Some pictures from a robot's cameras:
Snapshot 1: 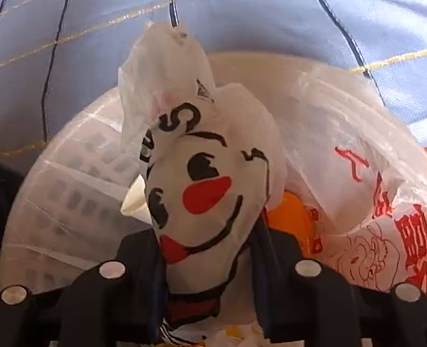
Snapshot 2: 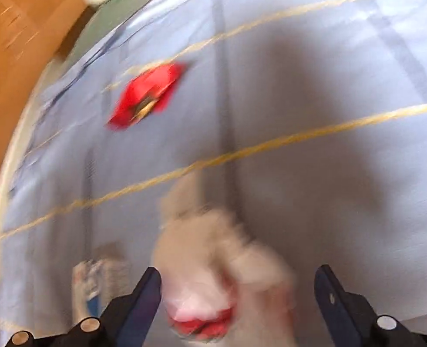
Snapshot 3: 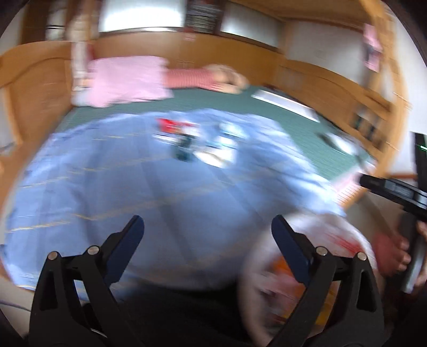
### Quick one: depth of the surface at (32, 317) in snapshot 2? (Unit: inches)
Approximately 10.6 in.

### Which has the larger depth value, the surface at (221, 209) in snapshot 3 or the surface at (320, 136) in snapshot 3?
The surface at (320, 136) in snapshot 3.

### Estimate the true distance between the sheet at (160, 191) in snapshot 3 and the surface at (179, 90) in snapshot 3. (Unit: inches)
Approximately 35.7 in.

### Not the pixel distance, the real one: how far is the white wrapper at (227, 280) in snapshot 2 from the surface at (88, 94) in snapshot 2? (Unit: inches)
Approximately 14.6 in.

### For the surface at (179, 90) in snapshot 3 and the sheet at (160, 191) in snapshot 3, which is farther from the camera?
The surface at (179, 90) in snapshot 3.

